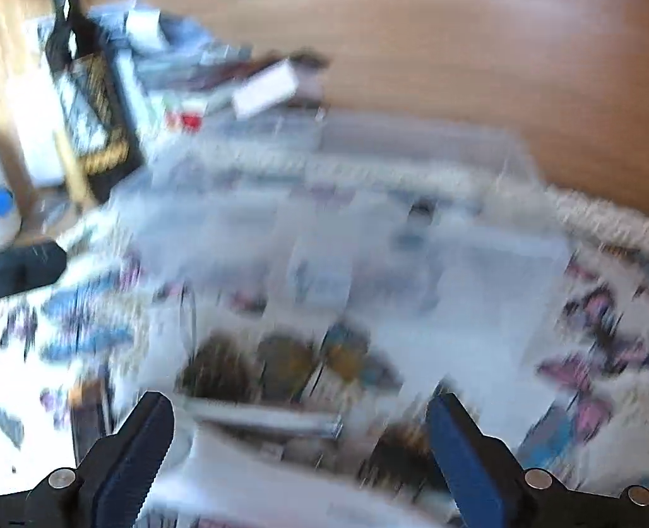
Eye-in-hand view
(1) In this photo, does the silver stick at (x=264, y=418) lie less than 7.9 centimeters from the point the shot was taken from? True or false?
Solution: False
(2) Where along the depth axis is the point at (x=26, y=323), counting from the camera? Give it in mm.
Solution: 225
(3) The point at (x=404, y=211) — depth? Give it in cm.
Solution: 32.0
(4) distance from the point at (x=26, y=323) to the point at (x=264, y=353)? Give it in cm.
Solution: 18.8
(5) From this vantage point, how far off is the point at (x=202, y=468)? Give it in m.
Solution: 0.124
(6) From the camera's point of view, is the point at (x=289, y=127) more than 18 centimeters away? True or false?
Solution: True
